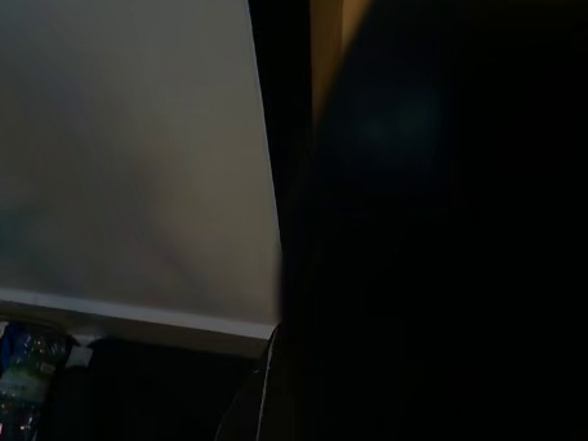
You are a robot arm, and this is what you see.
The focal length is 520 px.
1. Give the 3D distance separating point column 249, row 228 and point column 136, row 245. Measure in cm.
Around 12.5cm.
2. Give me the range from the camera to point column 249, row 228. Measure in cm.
It's 45.6cm away.
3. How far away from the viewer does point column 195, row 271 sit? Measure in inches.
It's roughly 21.0in from the lens.
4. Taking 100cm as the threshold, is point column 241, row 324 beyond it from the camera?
No
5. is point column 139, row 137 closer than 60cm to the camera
Yes
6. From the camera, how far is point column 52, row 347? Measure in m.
Depth: 0.689m.
